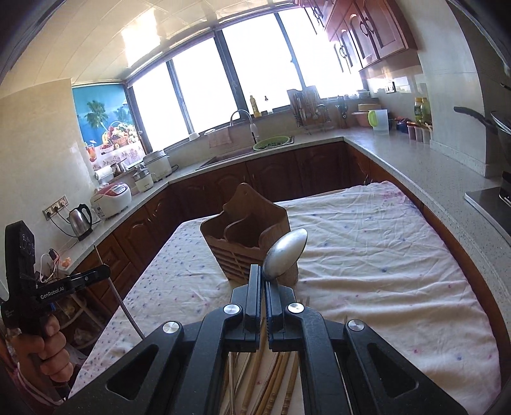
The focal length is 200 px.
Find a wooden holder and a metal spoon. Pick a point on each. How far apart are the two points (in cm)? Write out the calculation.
Wooden holder: at (240, 235), depth: about 31.5 cm
Metal spoon: at (286, 251), depth: about 11.1 cm
Gap in the image plane: about 4.7 cm
Depth gap = 31.5 - 11.1 = 20.4 cm
Straight-line distance = sqrt(gap in the image plane^2 + depth gap^2) = sqrt(4.7^2 + 20.4^2) = 20.9 cm
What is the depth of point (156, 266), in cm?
52.0
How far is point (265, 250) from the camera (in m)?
0.265
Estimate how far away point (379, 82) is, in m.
1.178
